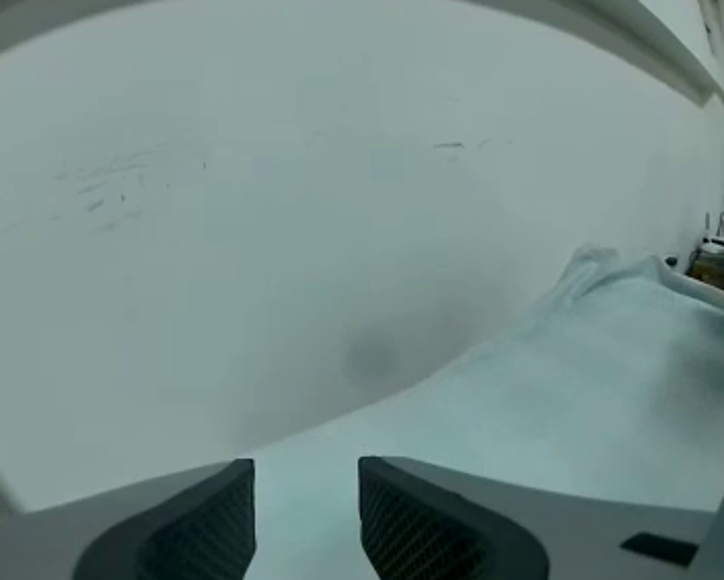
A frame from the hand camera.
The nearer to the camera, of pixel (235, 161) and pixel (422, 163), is pixel (235, 161).
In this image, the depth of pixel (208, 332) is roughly 50.5 cm.
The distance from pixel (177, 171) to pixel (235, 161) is 9.4 cm.
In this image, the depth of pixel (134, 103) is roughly 36.5 cm.
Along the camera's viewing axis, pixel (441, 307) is 71.3 cm out.
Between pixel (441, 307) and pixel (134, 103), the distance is 71.2 cm.
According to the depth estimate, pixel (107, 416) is 44.9 cm from the camera.
